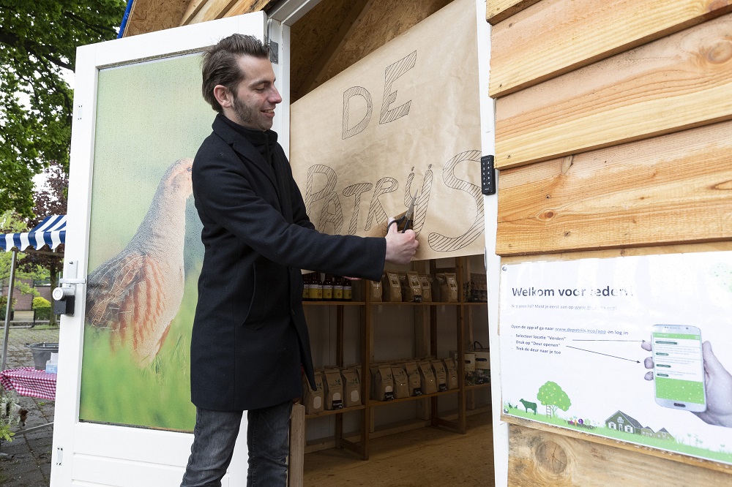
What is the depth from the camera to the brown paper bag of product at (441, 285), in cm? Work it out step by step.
Edges: (441, 272), (440, 302)
True span across the line of sight ≈ 27.1 cm
Span in the image = √((441 - 440)² + (302 - 272)²) = 30 px
Focal length ≈ 520 px
Distance = focal length · true span / span in the image = 520 · 27.1 / 30 = 469.7 cm
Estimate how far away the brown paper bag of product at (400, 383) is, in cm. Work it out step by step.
Edges: (398, 363), (402, 398)
True span across the line of sight ≈ 28.8 cm
Span in the image = √((402 - 398)² + (398 - 363)²) = 35 px
Distance = focal length · true span / span in the image = 520 · 28.8 / 35 = 427.9 cm
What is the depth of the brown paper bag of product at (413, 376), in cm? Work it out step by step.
Edges: (411, 361), (417, 395)
True span across the line of sight ≈ 29.6 cm
Span in the image = √((417 - 411)² + (395 - 361)²) = 35 px
Distance = focal length · true span / span in the image = 520 · 29.6 / 35 = 439.8 cm
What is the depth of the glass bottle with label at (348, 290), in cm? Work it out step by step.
Edges: (347, 278), (347, 300)
True span across the line of sight ≈ 17.5 cm
Span in the image = 300 - 278 = 22 px
Distance = focal length · true span / span in the image = 520 · 17.5 / 22 = 413.6 cm
